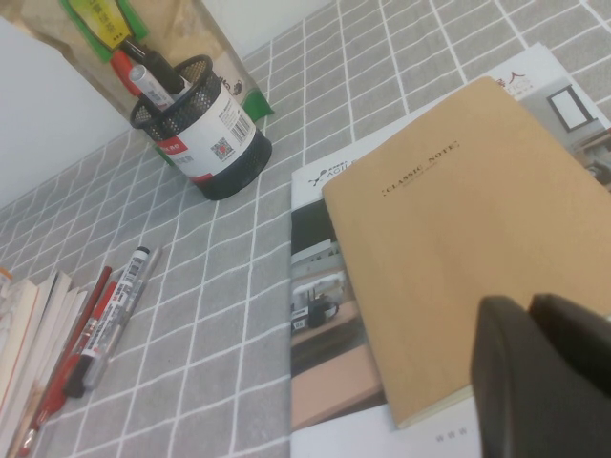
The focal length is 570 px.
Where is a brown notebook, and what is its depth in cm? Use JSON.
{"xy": [449, 219], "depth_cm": 33.5}
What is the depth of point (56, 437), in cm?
43.2
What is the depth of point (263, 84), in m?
0.65
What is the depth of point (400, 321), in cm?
30.9
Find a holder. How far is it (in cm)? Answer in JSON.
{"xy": [206, 134], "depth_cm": 47.9}
